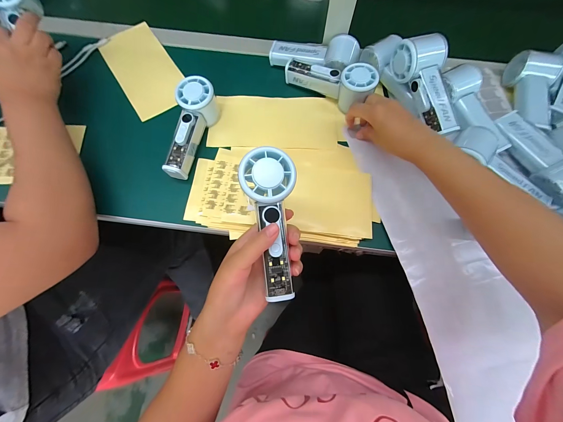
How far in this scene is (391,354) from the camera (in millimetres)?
429

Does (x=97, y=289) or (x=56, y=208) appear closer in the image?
(x=56, y=208)

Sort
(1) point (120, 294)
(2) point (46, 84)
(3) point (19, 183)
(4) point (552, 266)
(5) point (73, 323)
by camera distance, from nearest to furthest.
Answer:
(4) point (552, 266) → (3) point (19, 183) → (2) point (46, 84) → (5) point (73, 323) → (1) point (120, 294)

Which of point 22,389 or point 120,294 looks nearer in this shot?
point 22,389

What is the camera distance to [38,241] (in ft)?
0.923

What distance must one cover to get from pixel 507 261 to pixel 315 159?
272mm

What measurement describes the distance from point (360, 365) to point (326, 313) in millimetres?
105

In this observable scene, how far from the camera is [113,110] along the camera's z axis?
0.428 metres

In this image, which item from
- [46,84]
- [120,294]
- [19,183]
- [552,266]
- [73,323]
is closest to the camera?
[552,266]

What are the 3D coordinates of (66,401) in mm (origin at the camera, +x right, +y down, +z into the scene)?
(-393, 348, 447)

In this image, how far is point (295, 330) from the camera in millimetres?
519

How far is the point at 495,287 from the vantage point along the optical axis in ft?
1.056

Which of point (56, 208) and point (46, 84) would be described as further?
point (46, 84)

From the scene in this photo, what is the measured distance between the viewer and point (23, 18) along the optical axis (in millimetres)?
359

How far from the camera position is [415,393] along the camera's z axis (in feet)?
1.289

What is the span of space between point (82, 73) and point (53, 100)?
0.130 metres

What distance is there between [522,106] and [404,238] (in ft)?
1.048

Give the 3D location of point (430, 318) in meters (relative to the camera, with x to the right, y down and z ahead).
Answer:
(0.199, 0.143, 0.328)

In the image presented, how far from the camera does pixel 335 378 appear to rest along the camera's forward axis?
0.368 metres

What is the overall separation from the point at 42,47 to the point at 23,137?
0.157 m

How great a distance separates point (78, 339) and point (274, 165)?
49.8cm

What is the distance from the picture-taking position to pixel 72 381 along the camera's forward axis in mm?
442

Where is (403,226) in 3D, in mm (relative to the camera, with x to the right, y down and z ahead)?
(183, 24, 366)
